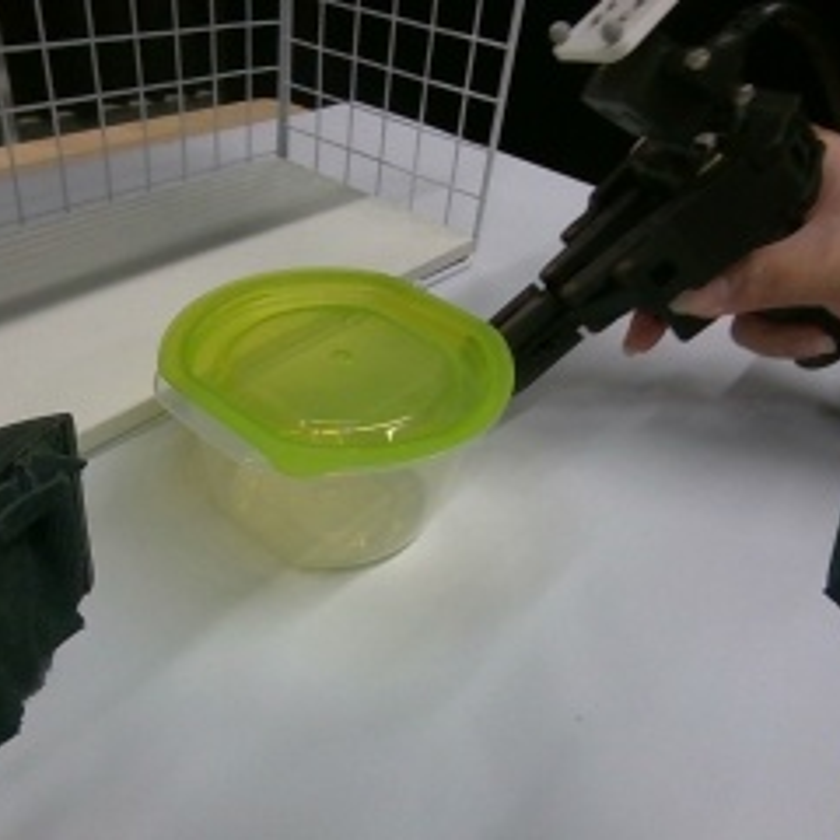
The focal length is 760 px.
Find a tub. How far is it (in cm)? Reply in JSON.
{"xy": [337, 411], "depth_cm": 21.3}
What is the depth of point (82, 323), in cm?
31.1
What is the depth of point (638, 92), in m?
0.245
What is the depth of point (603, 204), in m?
0.301
